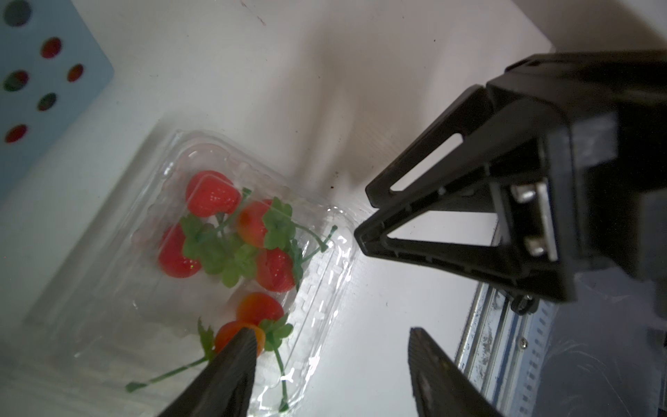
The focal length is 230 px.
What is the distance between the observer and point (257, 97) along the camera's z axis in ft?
0.47

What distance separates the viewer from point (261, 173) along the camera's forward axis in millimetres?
143

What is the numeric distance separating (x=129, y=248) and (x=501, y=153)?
165 mm

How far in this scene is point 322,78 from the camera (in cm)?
16.4

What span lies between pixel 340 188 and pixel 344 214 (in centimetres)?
1.8

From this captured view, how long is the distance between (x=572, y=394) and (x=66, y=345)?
0.47m

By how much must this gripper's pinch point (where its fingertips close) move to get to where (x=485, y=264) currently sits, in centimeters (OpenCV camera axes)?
(6.3, -2.8, 0.1)

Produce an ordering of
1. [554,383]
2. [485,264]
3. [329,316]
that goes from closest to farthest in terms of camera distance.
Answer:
[485,264] → [329,316] → [554,383]

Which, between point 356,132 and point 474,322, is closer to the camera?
point 356,132

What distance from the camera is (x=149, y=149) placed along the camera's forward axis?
120mm

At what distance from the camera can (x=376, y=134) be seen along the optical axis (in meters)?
0.18

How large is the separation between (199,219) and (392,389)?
17.6cm

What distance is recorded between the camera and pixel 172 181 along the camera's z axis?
12.4cm

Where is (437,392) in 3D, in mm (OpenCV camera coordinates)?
(32, 53, 70)

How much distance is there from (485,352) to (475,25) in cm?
30.5

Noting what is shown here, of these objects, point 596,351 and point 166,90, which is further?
point 596,351

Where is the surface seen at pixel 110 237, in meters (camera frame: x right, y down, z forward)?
(-0.107, 0.014, 0.112)

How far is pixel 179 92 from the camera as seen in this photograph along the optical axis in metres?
0.13

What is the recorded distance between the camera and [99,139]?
11.1 cm

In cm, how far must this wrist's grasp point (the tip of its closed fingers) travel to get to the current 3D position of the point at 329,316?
6.5

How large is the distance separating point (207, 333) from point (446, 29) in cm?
29.9

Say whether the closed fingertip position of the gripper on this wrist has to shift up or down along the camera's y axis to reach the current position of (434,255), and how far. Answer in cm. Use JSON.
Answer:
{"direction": "up", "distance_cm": 3.0}

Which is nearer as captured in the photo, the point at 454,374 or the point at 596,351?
the point at 454,374

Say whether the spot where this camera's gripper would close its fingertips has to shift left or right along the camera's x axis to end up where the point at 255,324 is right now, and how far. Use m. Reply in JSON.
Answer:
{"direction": "left", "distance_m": 0.040}

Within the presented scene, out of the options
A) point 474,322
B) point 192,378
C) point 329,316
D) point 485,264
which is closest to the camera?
point 485,264

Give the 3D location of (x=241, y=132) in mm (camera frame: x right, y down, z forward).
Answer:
(-55, -41, 139)

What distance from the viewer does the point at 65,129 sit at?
104 millimetres
